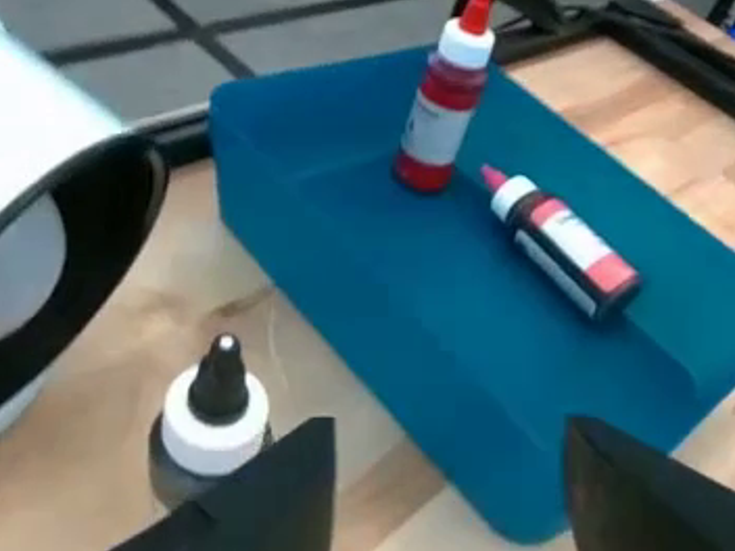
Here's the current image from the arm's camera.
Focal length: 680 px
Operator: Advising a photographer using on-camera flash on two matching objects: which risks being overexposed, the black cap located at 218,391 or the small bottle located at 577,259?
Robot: The black cap
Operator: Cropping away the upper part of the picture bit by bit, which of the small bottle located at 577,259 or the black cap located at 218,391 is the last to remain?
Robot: The black cap
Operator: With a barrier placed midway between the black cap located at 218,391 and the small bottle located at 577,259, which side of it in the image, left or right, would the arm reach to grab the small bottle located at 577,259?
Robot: Right
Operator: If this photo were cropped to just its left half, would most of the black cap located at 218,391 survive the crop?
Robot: Yes
